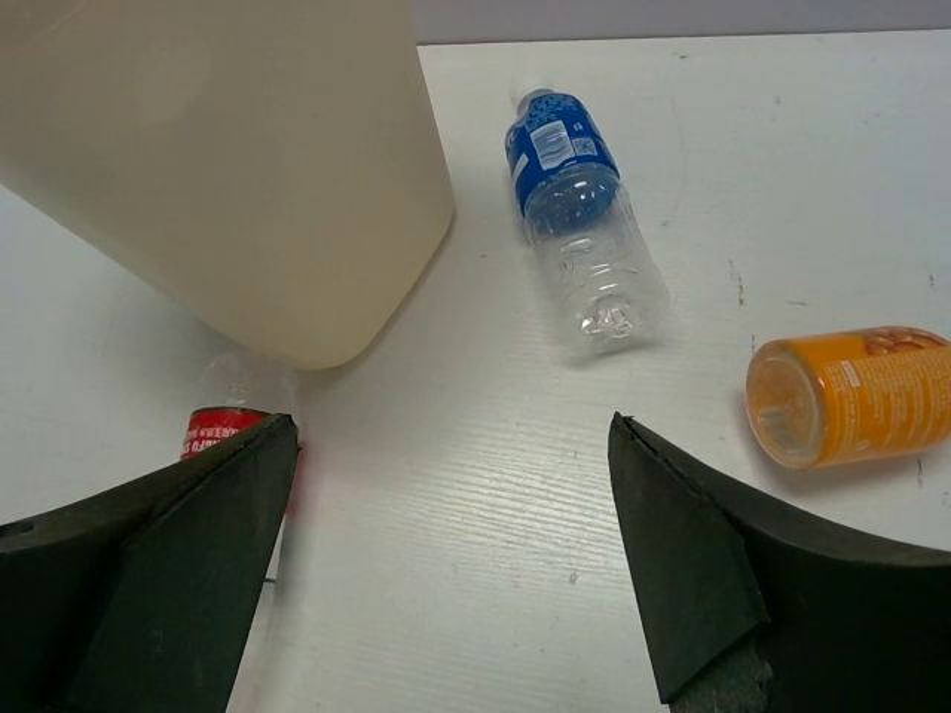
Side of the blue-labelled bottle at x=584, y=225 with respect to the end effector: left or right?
Right.
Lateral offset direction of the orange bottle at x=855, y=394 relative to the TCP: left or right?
Should be right.
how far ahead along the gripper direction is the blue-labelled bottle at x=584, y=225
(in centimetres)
The blue-labelled bottle at x=584, y=225 is 22.2 centimeters ahead.
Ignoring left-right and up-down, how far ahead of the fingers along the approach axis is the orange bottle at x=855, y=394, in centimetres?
Roughly 6.7 centimeters ahead of the tips.
